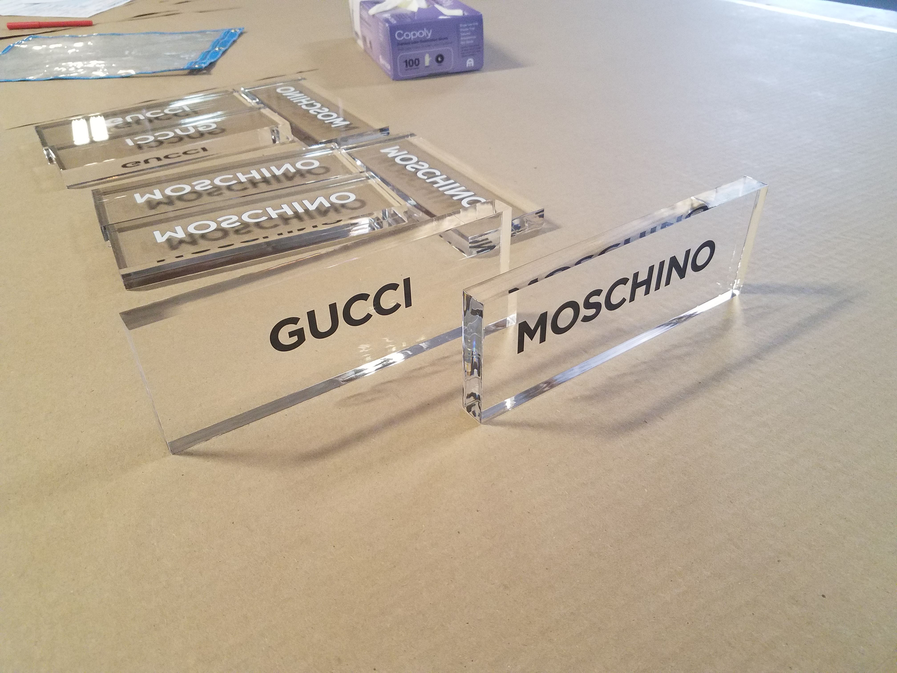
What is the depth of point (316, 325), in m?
0.350
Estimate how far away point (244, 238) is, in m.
0.510
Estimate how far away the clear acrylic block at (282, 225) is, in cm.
51.7
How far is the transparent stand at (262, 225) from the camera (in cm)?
51.7
